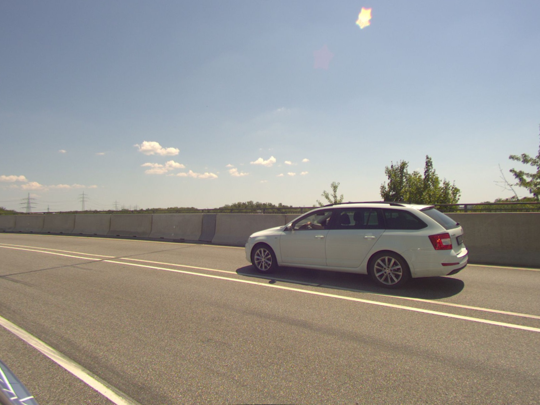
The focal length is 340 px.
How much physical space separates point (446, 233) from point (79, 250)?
12169mm

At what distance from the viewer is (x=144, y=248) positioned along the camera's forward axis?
41.2 feet

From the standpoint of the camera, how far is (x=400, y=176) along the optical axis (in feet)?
45.9

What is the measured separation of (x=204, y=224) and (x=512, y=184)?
38.1ft

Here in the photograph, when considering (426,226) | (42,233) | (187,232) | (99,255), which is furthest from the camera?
(42,233)

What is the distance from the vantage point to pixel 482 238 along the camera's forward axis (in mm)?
5041

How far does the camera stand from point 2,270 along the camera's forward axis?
8.48 meters

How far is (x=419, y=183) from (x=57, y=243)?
16.1 m

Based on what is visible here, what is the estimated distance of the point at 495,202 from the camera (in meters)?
10.3

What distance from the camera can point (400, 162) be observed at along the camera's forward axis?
13.8 m

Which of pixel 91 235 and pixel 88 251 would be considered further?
pixel 91 235

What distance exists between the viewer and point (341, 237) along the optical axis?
6.23 meters

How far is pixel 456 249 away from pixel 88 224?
63.4 feet

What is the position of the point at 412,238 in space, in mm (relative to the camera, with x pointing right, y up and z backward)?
(2310, -558, -5496)

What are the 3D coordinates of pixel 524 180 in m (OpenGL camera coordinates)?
(9.15, 0.78, -12.19)

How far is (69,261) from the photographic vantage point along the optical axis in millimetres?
9781

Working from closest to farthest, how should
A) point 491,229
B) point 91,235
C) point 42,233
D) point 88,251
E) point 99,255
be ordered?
point 491,229 < point 99,255 < point 88,251 < point 91,235 < point 42,233

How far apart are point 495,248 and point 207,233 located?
10.7 m

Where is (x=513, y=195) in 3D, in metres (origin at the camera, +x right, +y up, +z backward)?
(8.07, 0.23, -11.24)

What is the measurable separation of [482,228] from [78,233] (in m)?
20.2

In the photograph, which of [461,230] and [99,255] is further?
[99,255]

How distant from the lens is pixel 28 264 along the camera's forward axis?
374 inches

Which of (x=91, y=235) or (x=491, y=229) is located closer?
(x=491, y=229)
